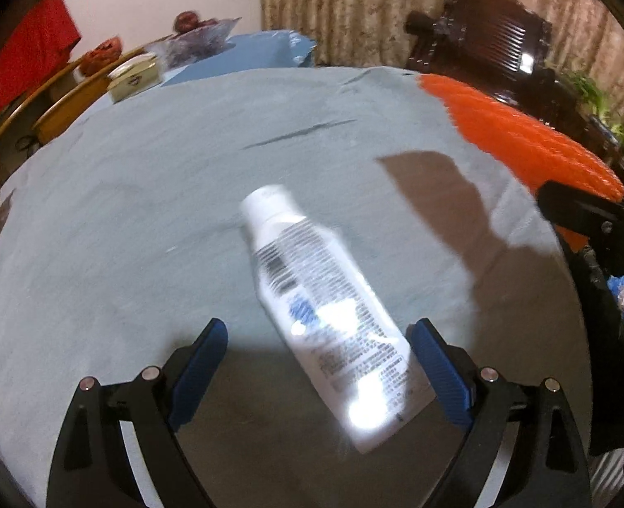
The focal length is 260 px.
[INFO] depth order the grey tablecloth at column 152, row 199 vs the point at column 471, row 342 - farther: grey tablecloth at column 152, row 199
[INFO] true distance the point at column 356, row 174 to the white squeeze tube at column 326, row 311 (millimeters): 104
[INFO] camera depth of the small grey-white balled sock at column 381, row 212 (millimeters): Can't see any small grey-white balled sock
